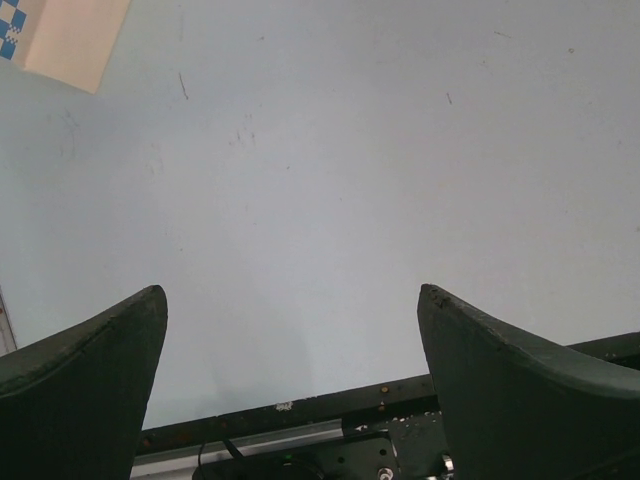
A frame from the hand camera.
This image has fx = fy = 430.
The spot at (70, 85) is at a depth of 40.0 cm.
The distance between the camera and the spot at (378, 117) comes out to 38.5 cm.
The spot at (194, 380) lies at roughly 41.8 cm from the camera.
